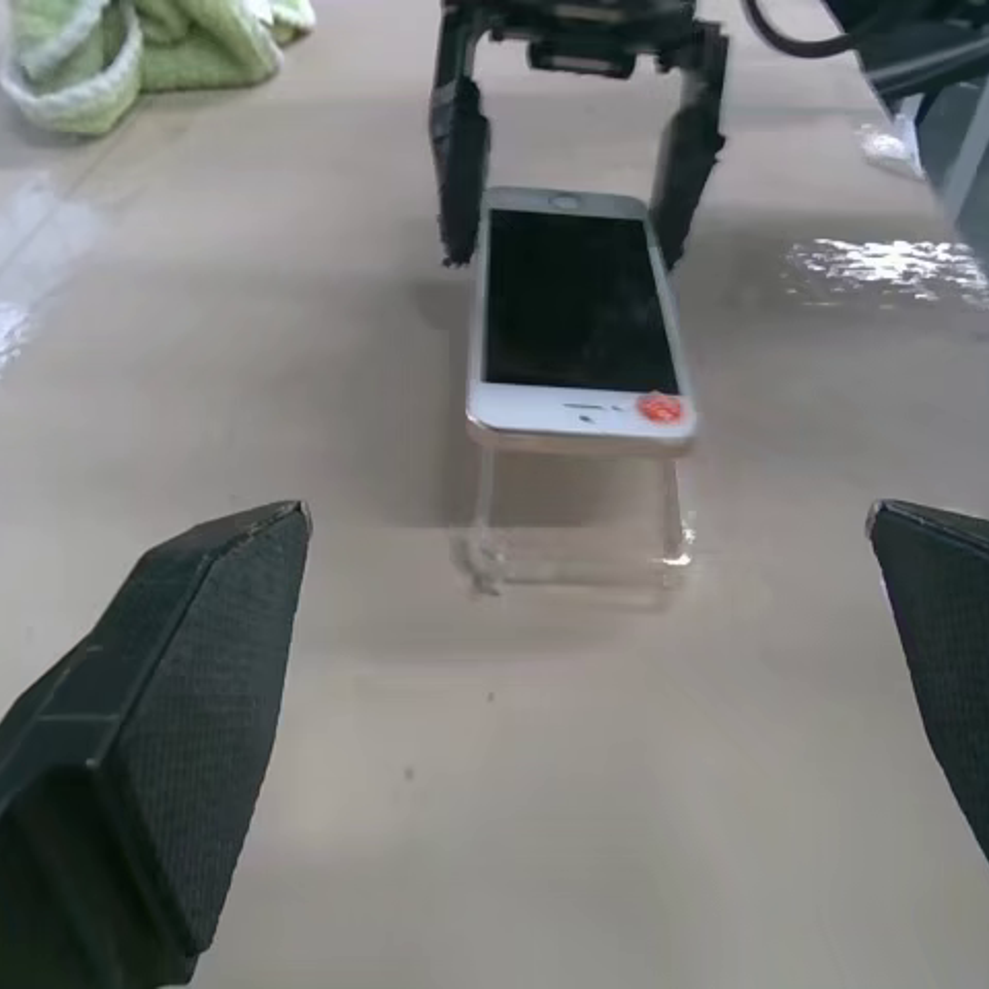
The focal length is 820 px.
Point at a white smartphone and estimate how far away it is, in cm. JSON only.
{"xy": [577, 355], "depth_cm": 21.1}
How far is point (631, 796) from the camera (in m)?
0.168
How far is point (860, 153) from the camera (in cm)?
36.2
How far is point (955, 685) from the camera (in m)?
0.083
